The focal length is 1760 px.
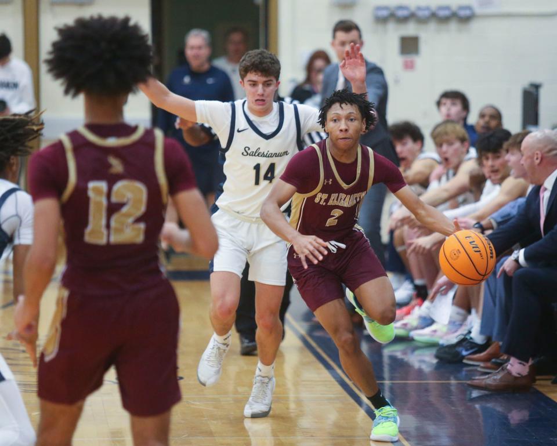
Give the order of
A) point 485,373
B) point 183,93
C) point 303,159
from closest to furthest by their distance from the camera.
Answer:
point 303,159 → point 485,373 → point 183,93

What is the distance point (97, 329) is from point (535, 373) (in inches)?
233

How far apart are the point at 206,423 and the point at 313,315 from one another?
247 inches

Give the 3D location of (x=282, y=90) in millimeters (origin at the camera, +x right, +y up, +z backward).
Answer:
(55, 1682, -22266)

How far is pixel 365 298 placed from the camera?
8906mm

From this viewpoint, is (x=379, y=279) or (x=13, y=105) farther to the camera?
(x=13, y=105)

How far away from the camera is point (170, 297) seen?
5.84 meters

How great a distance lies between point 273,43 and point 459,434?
44.9 ft

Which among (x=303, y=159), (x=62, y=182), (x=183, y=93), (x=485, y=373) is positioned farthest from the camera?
(x=183, y=93)

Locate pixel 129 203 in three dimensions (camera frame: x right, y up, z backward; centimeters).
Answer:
(-48, 6, -564)

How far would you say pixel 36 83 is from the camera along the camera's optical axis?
72.9 feet

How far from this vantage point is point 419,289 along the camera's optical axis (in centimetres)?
1470

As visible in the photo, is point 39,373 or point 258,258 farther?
point 258,258

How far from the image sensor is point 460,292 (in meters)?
13.1

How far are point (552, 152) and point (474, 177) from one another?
3074 millimetres

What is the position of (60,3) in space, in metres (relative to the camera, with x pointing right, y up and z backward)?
(-2.73, 2.74, -22.00)

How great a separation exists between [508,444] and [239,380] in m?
2.82

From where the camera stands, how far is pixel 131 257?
18.8 ft

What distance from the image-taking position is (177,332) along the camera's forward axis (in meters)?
5.89

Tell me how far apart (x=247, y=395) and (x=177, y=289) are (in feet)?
22.0

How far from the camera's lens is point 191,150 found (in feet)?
63.5

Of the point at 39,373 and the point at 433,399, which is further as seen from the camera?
the point at 433,399

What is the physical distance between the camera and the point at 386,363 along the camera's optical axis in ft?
39.6
